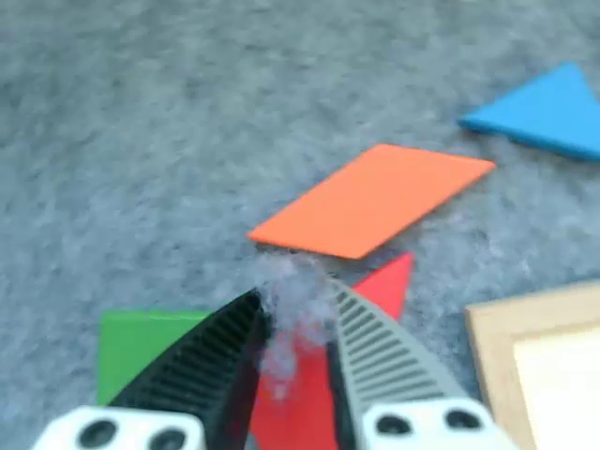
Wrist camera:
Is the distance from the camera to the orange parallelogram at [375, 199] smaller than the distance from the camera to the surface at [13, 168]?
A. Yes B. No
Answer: A. Yes
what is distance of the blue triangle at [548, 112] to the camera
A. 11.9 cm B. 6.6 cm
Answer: A. 11.9 cm
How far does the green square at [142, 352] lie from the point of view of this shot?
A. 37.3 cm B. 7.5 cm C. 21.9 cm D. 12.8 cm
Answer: D. 12.8 cm
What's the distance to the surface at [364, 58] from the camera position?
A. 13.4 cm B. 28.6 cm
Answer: A. 13.4 cm
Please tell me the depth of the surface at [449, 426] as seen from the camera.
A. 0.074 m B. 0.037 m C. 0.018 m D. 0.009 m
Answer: A. 0.074 m
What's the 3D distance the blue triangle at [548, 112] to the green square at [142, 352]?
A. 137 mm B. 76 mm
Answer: A. 137 mm
